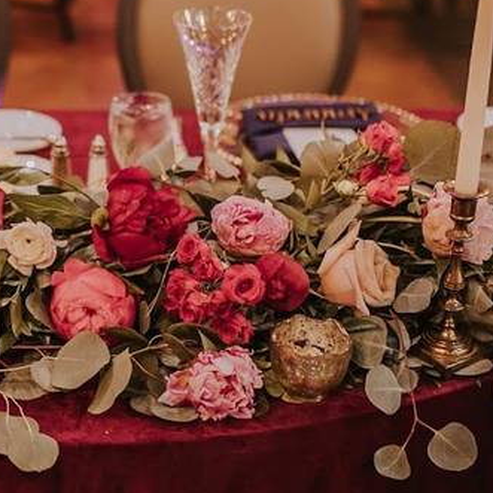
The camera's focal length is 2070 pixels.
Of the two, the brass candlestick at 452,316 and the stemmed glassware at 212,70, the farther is the stemmed glassware.
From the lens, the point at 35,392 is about 2.37 meters away.
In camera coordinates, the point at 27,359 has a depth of 2.42 meters.
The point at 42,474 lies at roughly 2.36 meters from the camera.
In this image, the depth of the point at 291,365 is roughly 2.35 meters.
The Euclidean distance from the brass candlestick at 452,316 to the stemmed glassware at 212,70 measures 0.62 meters.
